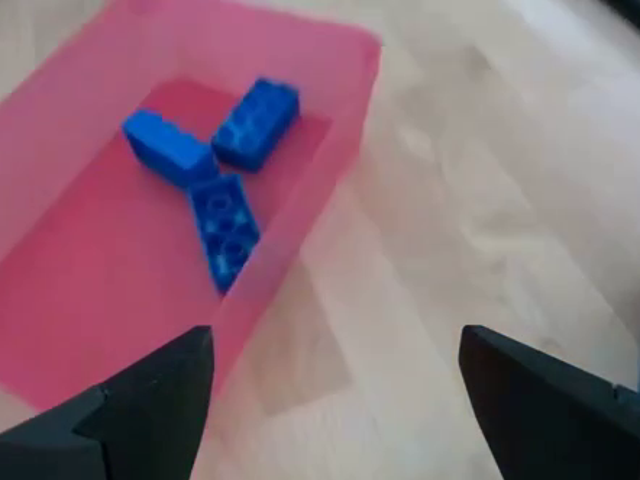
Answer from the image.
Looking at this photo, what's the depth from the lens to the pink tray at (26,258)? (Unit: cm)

28.6 cm from the camera.

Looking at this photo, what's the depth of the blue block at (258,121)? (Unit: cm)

30.0 cm from the camera.

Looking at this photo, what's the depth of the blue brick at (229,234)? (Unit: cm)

25.5 cm from the camera.

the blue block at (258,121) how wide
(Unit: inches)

About 1.4 in across.

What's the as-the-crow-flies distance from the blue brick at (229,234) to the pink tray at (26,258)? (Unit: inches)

5.2 in

